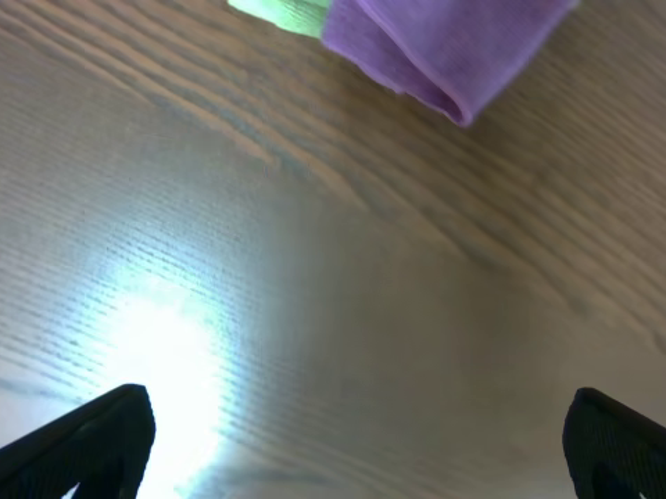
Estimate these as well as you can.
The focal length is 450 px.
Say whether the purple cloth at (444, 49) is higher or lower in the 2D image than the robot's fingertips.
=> higher
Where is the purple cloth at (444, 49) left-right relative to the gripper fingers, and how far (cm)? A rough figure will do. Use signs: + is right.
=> +4
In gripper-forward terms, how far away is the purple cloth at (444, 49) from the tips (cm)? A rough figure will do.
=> 15
